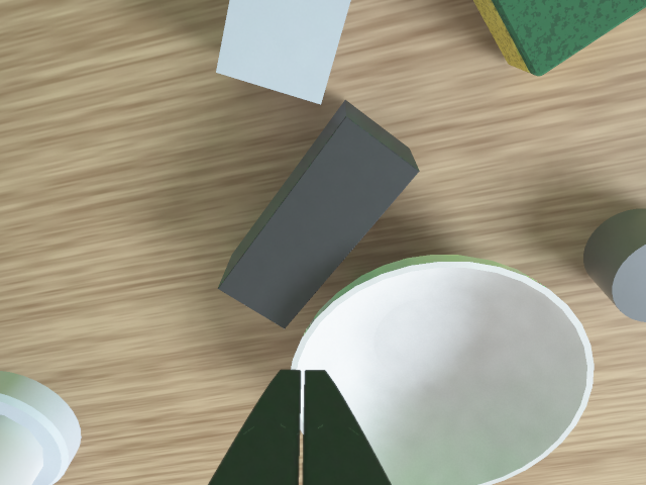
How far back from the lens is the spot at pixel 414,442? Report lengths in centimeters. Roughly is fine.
30 cm
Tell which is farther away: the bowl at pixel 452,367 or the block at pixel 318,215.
The bowl
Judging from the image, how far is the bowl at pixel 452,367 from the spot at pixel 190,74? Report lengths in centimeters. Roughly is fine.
21 cm
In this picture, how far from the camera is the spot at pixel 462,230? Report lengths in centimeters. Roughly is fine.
26 cm
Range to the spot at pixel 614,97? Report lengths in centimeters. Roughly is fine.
23 cm
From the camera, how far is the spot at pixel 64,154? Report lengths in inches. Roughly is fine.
10 in
